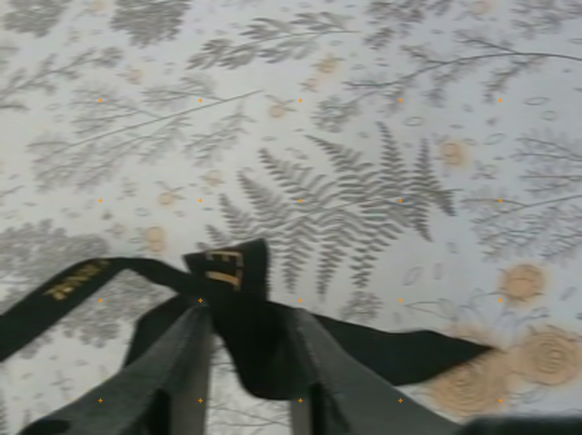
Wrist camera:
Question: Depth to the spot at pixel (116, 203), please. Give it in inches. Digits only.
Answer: 14.5

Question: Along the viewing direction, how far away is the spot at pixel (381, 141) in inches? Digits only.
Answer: 13.7

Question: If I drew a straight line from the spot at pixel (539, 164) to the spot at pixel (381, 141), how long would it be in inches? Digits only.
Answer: 3.4

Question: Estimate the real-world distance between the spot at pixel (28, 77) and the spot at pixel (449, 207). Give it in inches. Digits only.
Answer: 12.1

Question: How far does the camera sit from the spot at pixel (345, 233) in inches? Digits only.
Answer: 13.2

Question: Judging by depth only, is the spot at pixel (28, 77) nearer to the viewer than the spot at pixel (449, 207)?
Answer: no

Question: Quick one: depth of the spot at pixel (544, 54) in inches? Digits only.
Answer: 13.6

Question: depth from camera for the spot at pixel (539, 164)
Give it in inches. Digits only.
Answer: 12.8

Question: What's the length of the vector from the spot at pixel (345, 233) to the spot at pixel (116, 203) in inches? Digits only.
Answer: 5.9

